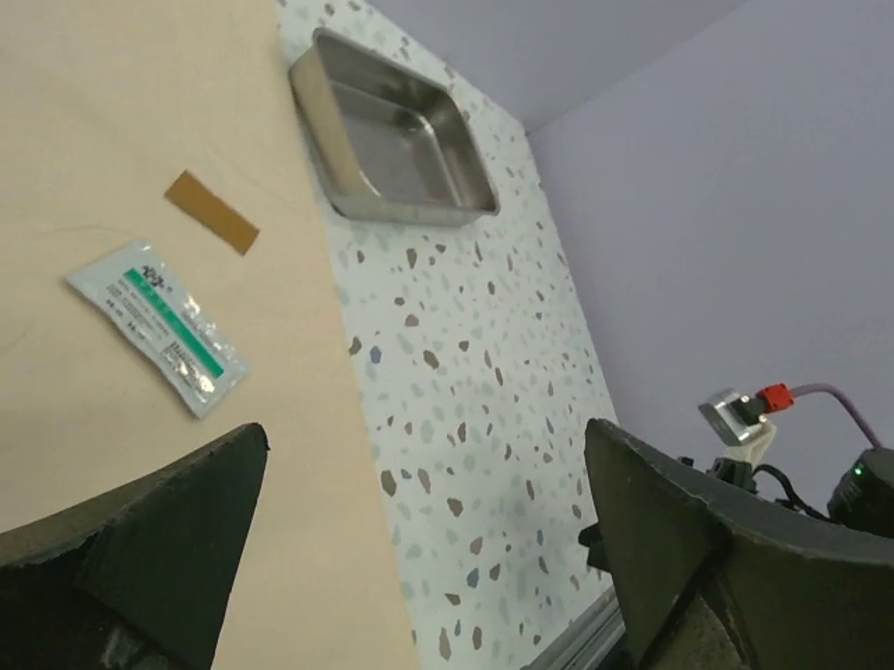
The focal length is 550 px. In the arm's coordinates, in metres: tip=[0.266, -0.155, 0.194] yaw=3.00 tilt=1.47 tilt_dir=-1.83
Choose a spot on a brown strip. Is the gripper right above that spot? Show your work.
Brown strip: pixel (187, 191)
Going straight down, the gripper lands at: (129, 531)
Error right in the image ≈ -0.029 m, ignoring height (the point only appears right of the landing spot because of the viewpoint)
Error up in the image ≈ 0.194 m
Image right, in the arm's axes = (cos(yaw), sin(yaw)) = (cos(3.00), sin(3.00)) = (-0.990, 0.141)
Image up, in the arm's axes = (-sin(yaw), cos(yaw)) = (-0.141, -0.990)
Move = error right * image right + error up * image up = -0.029 * (-0.990, 0.141) + 0.194 * (-0.141, -0.990) = (0.001, -0.196) m
Goal = tip + move = (0.266, -0.155) + (0.001, -0.196) = (0.267, -0.351) m
Length of the move = sqrt(0.001^2 + (-0.196)^2) = 0.196 m
Lined up (within 0.02 m)? 0.196 >= 0.02, so no
